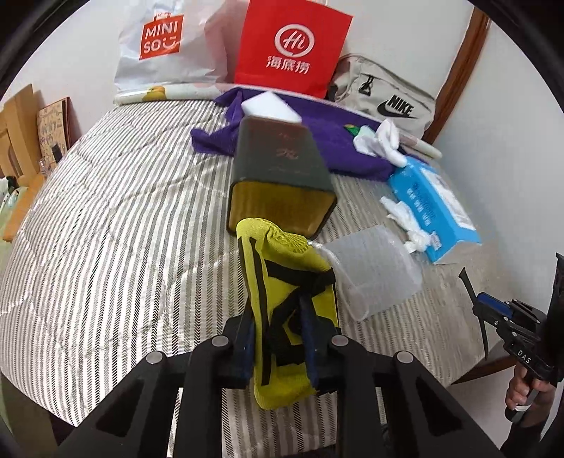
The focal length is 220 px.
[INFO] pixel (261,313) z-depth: 4 inches
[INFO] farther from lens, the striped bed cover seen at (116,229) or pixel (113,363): The striped bed cover seen at (116,229)
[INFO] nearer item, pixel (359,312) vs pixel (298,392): Pixel (298,392)
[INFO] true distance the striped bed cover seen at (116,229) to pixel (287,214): 6 inches
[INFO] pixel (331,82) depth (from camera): 17 inches
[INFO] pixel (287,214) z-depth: 7 inches
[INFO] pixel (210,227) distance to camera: 7 inches
